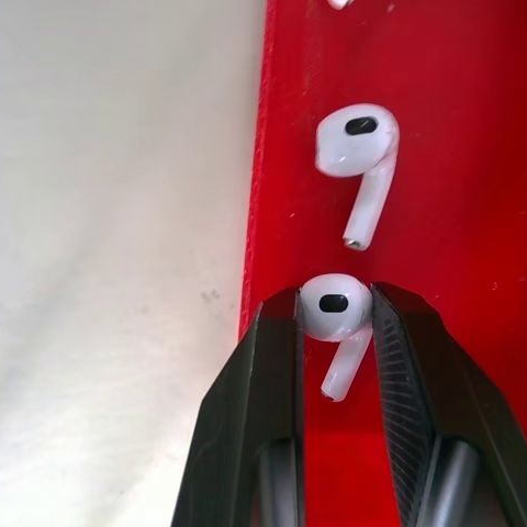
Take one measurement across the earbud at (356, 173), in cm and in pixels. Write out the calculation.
Physical span: about 3.4 cm
Edge pixels: (353, 247), (359, 104)
Span in the image = sqrt((359 - 353)^2 + (247 - 104)^2) = 143 px
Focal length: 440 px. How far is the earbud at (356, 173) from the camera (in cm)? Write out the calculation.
Distance from the camera = focal length * physical span / span in the image = 440 * 3.4 / 143 = 10.5 cm
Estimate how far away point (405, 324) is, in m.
0.075
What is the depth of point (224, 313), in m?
0.115
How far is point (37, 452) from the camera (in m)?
0.114
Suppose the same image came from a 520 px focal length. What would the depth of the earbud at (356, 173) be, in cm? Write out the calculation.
Distance from the camera = focal length * physical span / span in the image = 520 * 3.4 / 143 = 12.4 cm
